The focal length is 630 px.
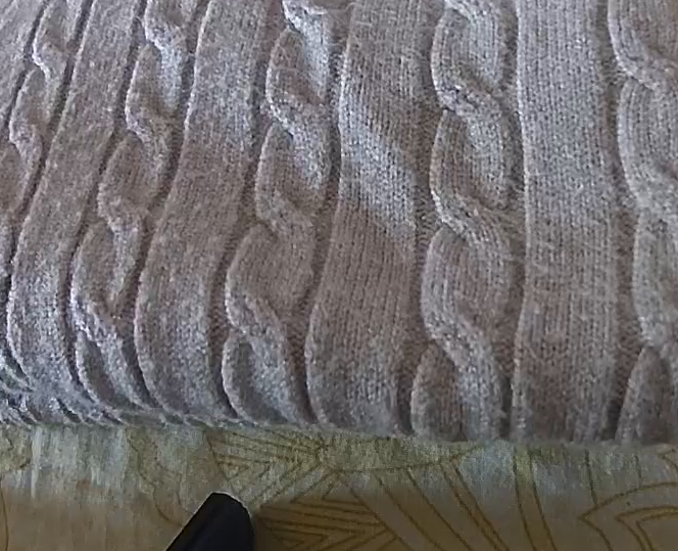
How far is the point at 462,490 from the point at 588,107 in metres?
0.068

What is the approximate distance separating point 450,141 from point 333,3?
3.6 centimetres

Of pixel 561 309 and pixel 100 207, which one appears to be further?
pixel 100 207

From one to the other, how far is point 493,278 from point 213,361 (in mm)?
39

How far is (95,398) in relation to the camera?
0.093 metres

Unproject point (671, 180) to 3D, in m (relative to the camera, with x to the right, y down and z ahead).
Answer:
(0.042, -0.013, 0.072)

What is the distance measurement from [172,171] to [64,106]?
0.106ft

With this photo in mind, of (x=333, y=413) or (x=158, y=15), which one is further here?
(x=158, y=15)

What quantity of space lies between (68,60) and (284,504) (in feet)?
0.309

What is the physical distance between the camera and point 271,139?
93mm

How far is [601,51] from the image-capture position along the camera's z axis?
8.1 centimetres

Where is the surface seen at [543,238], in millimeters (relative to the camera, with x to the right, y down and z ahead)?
(26, -5, 76)

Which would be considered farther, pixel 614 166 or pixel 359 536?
pixel 359 536

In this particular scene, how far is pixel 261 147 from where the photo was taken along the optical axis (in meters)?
0.093

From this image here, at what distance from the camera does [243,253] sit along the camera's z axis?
0.284ft

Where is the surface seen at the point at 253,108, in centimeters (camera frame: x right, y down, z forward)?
(-1.4, -2.6, 9.6)

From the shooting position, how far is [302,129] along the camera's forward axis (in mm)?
92

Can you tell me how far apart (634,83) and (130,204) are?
0.076 m

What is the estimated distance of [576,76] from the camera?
0.266 feet

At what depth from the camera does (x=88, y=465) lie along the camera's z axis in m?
0.128

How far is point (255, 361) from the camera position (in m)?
0.082
